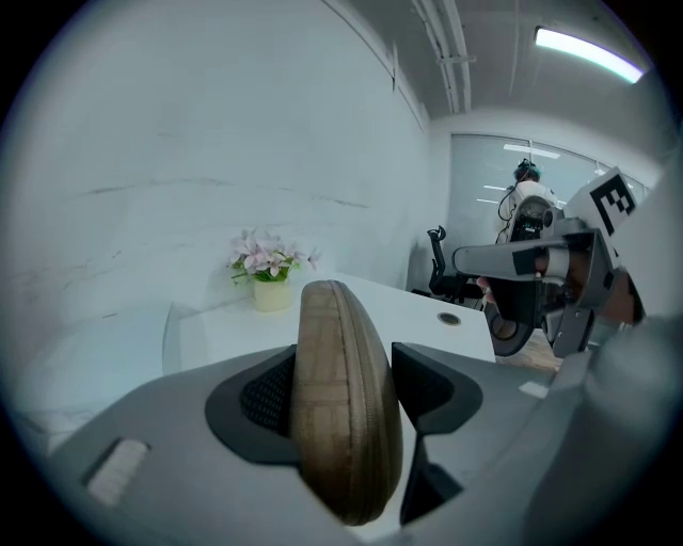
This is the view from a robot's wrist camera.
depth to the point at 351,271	0.823 meters
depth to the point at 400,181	1.084 meters
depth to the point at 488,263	0.119 meters
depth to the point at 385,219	1.009 meters
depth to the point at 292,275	0.541 meters
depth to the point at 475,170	1.440 meters
